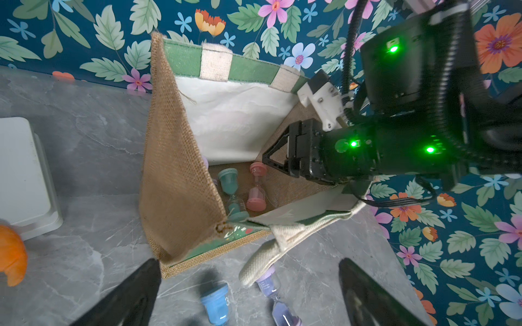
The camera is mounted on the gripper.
Operator: How close are the fingertips to the bag at (223, 109), distance-wise?
Robot: Around 23.6 cm.
